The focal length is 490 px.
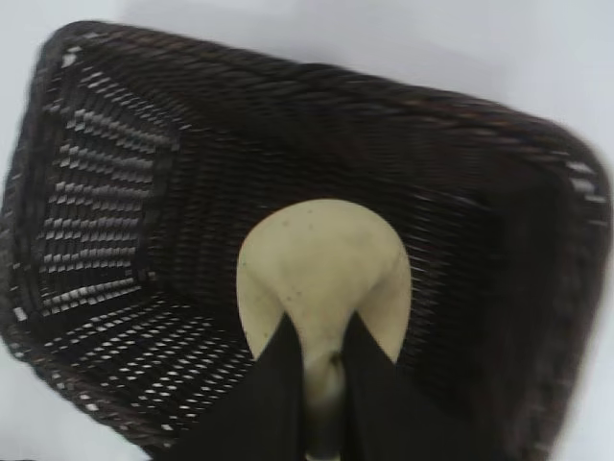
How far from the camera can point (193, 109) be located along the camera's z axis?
34.1 cm

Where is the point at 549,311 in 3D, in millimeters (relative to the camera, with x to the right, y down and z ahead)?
(83, 32, 173)

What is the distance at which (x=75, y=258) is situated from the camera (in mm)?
331

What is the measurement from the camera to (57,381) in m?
0.270

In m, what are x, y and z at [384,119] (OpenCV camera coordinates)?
(0.031, -0.042, 0.208)

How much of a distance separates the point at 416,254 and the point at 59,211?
0.227 m

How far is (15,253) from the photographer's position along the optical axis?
0.304 metres

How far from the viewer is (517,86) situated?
29.6cm

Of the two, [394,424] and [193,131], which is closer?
[394,424]

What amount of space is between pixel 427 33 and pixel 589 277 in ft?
0.680

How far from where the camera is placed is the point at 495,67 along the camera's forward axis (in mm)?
301

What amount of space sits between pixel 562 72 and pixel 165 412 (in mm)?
290

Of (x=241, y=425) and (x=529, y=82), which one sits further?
(x=529, y=82)

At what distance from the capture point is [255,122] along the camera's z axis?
302 millimetres

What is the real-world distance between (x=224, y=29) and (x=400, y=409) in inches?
13.94

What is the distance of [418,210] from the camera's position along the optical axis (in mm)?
300

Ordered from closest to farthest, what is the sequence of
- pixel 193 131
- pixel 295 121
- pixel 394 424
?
pixel 394 424, pixel 295 121, pixel 193 131
